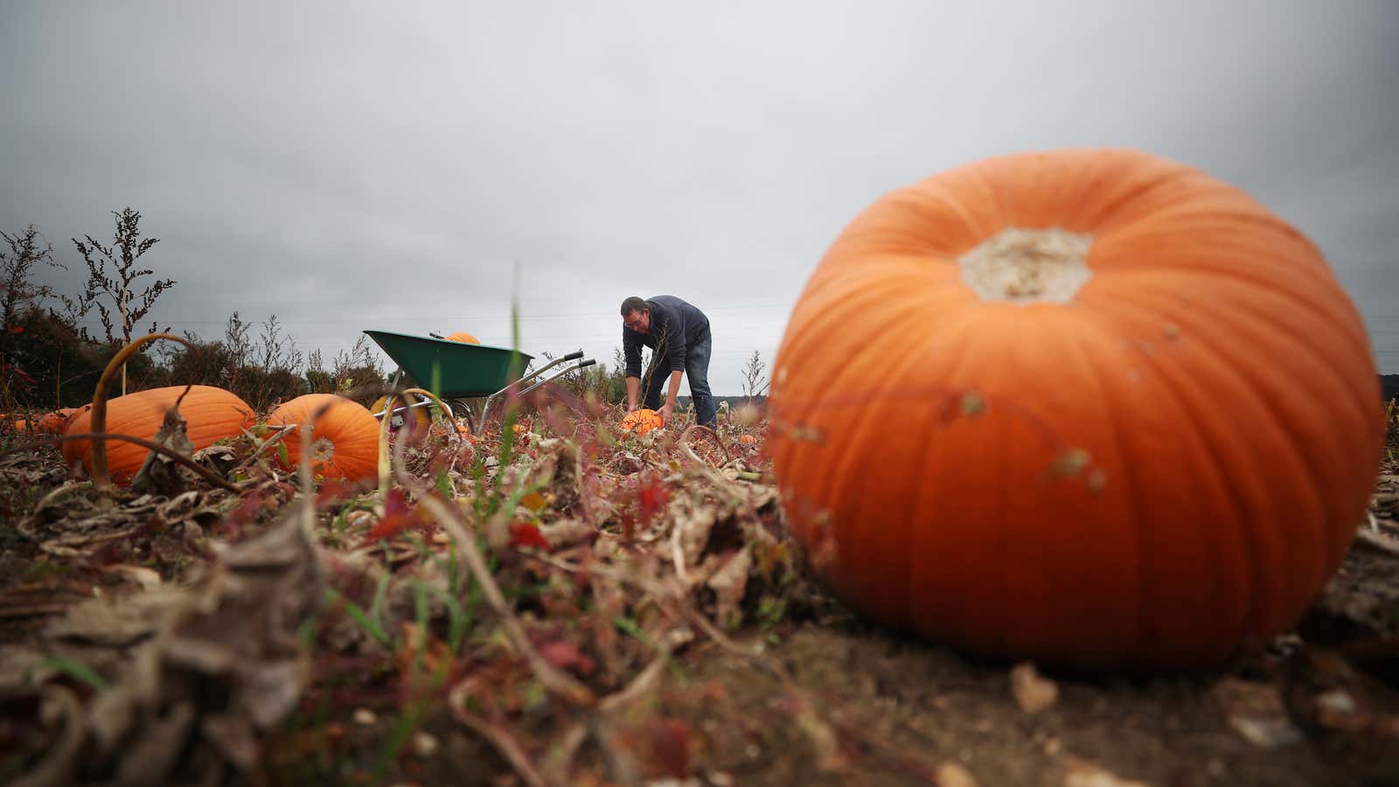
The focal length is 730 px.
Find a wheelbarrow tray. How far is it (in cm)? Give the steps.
Position in the image: (452, 363)
Edges: (365, 333), (519, 375)
Size in pixels = √((519 − 365)² + (375 − 333)²) = 160 px
Actual size ≈ 89.1 cm
Distance = focal length × actual size / size in pixels = 730 × 89.1 / 160 = 406.5 cm
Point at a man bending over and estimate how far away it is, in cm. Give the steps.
Position in the image: (669, 354)
Edges: (648, 298), (699, 425)
Size in pixels = √((699 − 648)² + (425 − 298)²) = 137 px
Actual size ≈ 90.3 cm
Distance = focal length × actual size / size in pixels = 730 × 90.3 / 137 = 481.2 cm
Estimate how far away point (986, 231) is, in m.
1.063
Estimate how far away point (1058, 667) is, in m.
0.964
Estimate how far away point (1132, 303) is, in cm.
93.3
